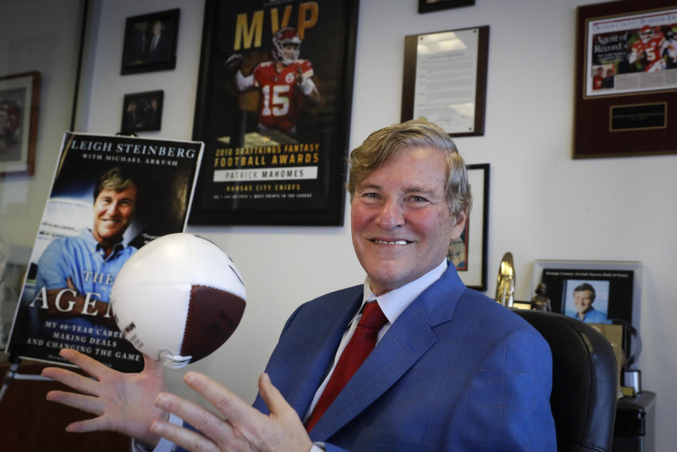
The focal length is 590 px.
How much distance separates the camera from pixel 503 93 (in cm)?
224

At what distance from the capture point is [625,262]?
1968mm

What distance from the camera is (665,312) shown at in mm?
1913

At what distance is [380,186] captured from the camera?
132 cm

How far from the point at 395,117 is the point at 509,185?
547 millimetres

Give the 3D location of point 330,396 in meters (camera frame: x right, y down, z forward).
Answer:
(-0.02, 0.34, 1.19)

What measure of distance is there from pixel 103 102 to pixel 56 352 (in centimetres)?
142

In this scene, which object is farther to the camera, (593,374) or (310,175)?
(310,175)

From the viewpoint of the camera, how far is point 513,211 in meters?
2.16

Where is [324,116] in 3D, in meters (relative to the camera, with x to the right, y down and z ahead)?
(-0.06, -0.47, 2.55)

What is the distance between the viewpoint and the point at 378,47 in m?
2.51

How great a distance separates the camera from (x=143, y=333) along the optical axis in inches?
40.2

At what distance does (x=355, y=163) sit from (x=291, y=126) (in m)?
1.29

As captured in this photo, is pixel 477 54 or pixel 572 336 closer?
pixel 572 336

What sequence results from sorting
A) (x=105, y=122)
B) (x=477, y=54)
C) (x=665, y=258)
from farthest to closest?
(x=105, y=122), (x=477, y=54), (x=665, y=258)

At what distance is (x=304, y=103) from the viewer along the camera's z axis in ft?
8.54

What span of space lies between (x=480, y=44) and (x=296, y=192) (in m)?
0.95

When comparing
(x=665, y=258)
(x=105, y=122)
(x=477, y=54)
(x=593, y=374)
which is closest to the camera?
(x=593, y=374)

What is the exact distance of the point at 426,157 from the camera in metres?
1.28

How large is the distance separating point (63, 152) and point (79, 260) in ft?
1.62

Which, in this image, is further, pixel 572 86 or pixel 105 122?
pixel 105 122

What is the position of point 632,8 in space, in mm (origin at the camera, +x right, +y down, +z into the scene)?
(1015, -752, 2075)

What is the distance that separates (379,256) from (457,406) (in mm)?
397
